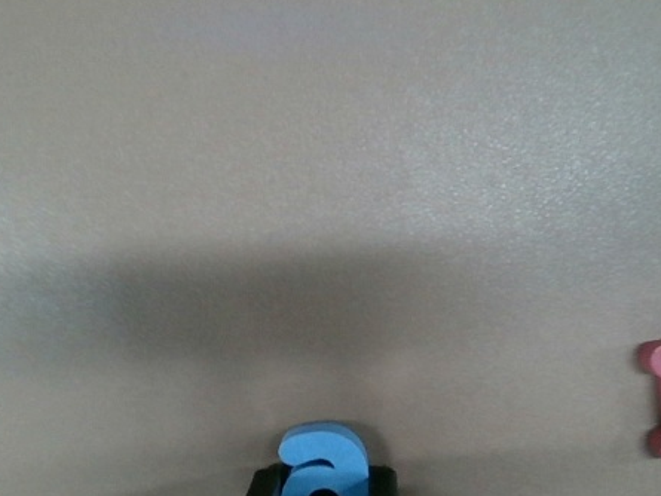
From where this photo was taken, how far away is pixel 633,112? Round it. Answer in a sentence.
It's 15cm away.
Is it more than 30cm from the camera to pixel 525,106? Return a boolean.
False
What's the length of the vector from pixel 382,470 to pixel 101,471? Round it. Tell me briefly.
approx 8cm
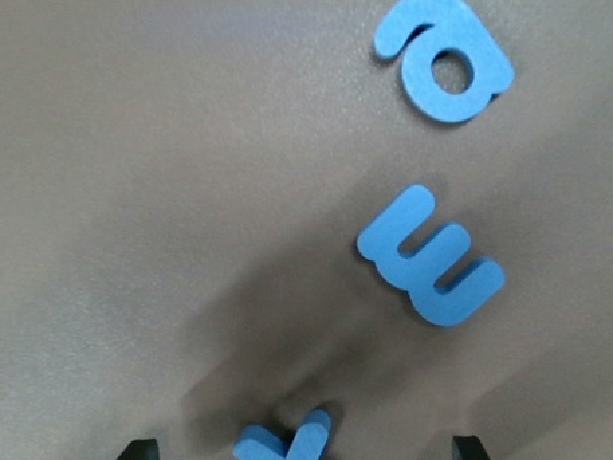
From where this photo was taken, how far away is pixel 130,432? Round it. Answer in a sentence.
It's 16cm away.
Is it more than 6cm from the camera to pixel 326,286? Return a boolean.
True
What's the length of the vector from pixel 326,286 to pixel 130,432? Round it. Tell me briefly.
approx 8cm
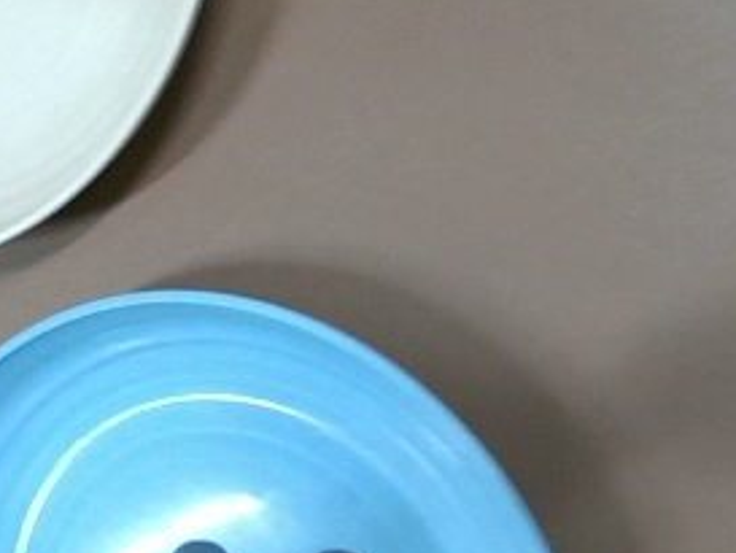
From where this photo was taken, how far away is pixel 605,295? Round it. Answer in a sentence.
It's 25cm away.
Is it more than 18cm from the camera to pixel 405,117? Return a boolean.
True
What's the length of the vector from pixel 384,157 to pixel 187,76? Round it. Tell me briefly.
approx 6cm
